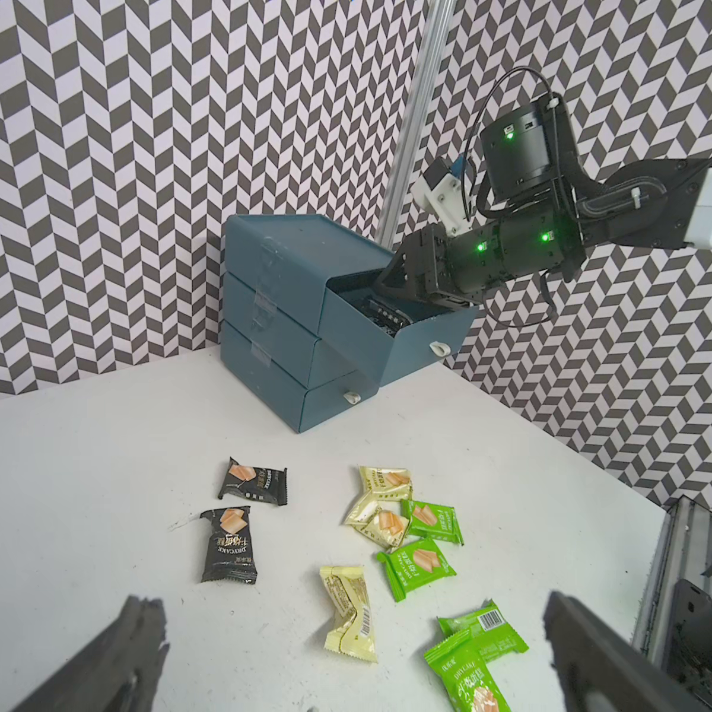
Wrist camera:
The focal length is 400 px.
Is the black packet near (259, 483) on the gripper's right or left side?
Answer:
left
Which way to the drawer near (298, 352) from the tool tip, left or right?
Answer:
left
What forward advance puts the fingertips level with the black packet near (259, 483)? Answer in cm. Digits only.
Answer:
31.8
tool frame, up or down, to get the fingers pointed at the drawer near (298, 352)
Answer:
down
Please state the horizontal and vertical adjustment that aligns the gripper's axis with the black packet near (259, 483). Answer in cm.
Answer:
left by 8.4 and down by 24.4
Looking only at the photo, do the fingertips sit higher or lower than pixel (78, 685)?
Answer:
higher
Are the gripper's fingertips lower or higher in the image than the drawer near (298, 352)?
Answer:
lower
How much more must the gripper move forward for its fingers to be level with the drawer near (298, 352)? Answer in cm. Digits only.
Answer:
41.8
